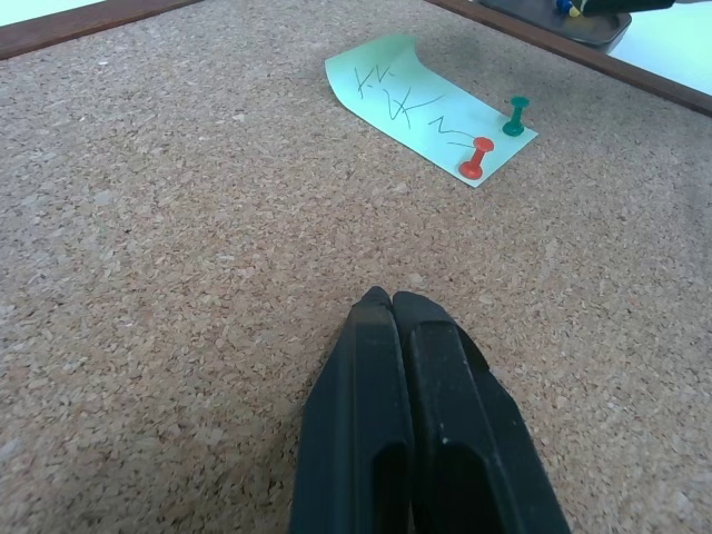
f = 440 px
Query: distance from camera to the spot at pixel (344, 307)?
Result: Somewhere near 10.8 centimetres.
Query: Measure the straight-line distance from the spot at pixel (506, 289) to the spot at pixel (344, 307).
Result: Looks like 4.5 centimetres.
Query: For the spot at pixel (506, 289) and the spot at pixel (371, 148), whose distance to the camera is larger?
Result: The spot at pixel (371, 148), by depth.
